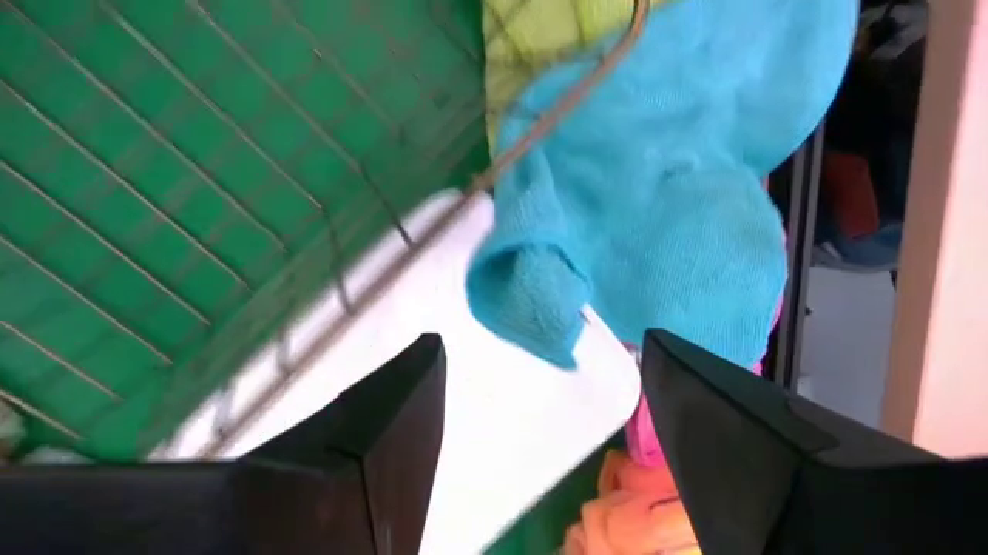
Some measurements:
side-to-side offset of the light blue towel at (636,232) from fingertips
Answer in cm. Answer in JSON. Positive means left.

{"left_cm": -6.6}

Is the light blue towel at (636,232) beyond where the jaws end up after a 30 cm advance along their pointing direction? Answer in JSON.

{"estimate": false}

